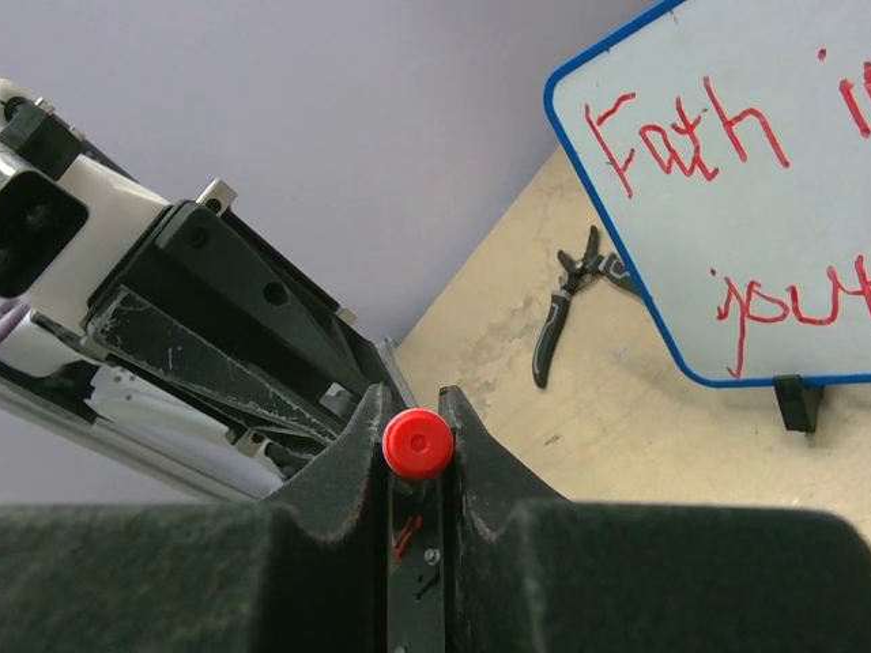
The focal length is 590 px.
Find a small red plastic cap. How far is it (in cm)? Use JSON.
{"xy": [418, 445], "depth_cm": 8.5}
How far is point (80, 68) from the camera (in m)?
0.607
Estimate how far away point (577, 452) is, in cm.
44.4
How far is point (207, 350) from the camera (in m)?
0.206
